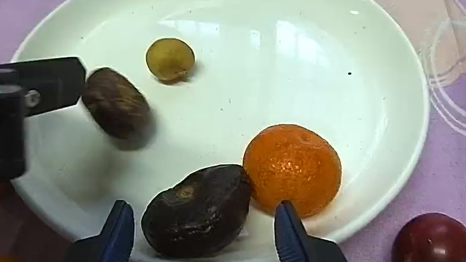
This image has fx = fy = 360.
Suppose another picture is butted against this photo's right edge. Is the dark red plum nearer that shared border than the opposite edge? yes
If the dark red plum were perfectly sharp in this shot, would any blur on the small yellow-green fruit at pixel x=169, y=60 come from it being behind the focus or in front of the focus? behind the focus
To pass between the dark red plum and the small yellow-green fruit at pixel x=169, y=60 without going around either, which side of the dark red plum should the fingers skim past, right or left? left
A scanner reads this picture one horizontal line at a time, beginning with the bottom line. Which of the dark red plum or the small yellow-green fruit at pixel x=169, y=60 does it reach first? the dark red plum
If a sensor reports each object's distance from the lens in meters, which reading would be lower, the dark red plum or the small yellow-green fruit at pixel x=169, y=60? the dark red plum
